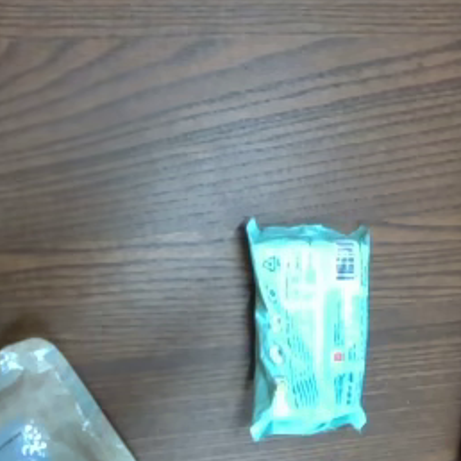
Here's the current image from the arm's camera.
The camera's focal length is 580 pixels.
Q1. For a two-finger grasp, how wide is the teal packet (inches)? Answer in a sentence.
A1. I'd put it at 2.7 inches.

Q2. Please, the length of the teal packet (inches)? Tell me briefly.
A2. Somewhere around 5.0 inches.

